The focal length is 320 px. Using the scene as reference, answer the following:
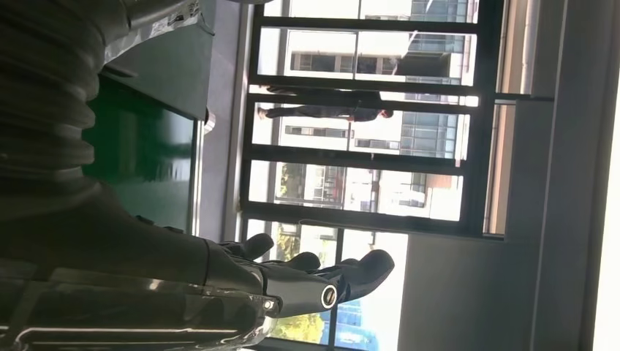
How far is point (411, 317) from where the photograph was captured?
8.588 ft

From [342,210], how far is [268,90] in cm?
132.7

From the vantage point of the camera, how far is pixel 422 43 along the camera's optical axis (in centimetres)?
278.1

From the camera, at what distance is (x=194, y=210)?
2.557ft

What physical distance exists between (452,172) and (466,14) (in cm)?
137.3

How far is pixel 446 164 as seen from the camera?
2663mm

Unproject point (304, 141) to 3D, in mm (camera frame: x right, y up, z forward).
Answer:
(-42, 354, 2931)

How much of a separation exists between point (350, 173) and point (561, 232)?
5.254 feet

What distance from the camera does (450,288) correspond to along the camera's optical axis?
8.359 feet

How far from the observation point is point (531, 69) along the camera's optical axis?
8.066 feet

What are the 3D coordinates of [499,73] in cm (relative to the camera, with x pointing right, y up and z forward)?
(158.9, 88.5, 259.8)

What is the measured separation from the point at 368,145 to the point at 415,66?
0.81 metres

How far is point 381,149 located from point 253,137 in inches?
46.96

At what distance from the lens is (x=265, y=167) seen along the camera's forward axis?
2968 mm

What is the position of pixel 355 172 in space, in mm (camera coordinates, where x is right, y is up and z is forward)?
(416, 60, 2811)

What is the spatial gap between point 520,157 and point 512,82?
63.9 centimetres

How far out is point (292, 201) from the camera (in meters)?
2.92

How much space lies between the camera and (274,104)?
2.98m
